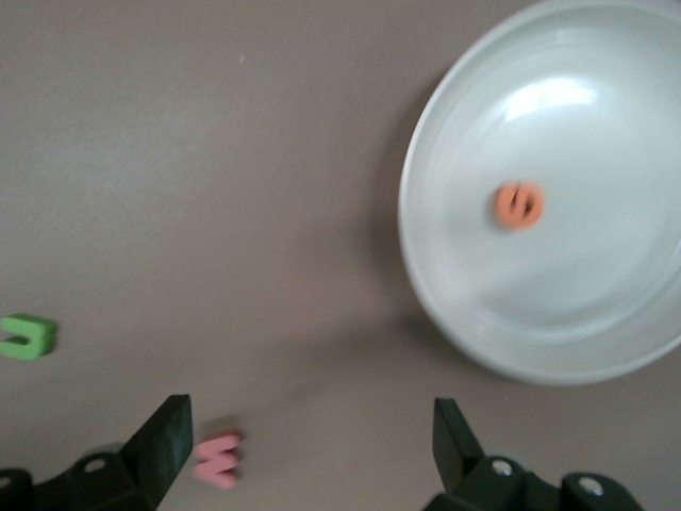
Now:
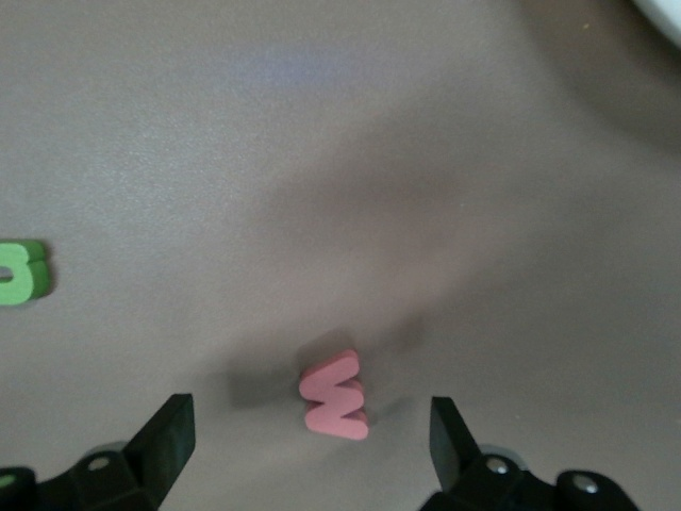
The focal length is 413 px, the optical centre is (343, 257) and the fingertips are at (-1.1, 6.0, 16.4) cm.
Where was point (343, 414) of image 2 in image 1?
[217, 471]
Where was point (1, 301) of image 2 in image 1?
[18, 357]
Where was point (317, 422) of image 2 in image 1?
[199, 473]
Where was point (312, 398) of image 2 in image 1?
[200, 457]
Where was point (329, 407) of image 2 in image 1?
[210, 465]
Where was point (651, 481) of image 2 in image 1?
out of view
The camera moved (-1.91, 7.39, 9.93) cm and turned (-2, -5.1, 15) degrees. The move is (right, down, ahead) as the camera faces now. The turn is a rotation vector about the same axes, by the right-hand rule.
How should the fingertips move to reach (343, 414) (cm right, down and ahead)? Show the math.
Same point in image 1: (217, 471)
Lens distortion: small
Without the rotation = (217, 471) rotated by (2, 5.1, -15) degrees = (313, 469)
Disparity in y = 469 - 414 = 55 px
Pixels from centre = 469 - 257 = 212 px
Depth = (focal length · move down - pixels from centre · move ahead) / disparity = (413 · 7.39 - 212 · 9.93) / 55 = (3052.07 - 2105.16) / 55 = 946.91 / 55 = 17.2 cm
Right of the camera = (x - centre x) · depth / focal length = (343 - 343) · 17.2 / 413 = 0.0 cm
Down from the camera = (y - centre y) · depth / focal length = (414 - 257) · 17.2 / 413 = 6.5 cm
From the fingertips = (right, down, depth) - fingertips = (0.0, 6.5, 17.2) - (-1.1, 6.0, 16.4) = (1.1, 0.5, 0.8) cm
Would the fingertips close on that exact spot? maybe
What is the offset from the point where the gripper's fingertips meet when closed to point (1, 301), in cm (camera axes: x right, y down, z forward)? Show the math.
Same point in image 1: (18, 357)
Lens distortion: small
Without the rotation = (18, 357) rotated by (2, 5.1, -15) degrees = (108, 407)
Disparity in x = 108 - 1 = 107 px
Pixels from centre = 108 - 343 = -235 px
Depth = (focal length · move right - pixels from centre · move ahead) / disparity = (413 · (-1.91) - (-235) · 9.93) / 107 = (-788.83 - (-2333.55)) / 107 = 1544.72 / 107 = 14.4 cm
Right of the camera ≈ -12.1 cm
Down from the camera ≈ 1.6 cm
From the fingertips = (right, down, depth) - fingertips = (-12.1, 1.6, 14.4) - (-1.1, 6.0, 16.4) = (-11.0, -4.4, -2.0) cm
Would the fingertips close on that exact spot? no
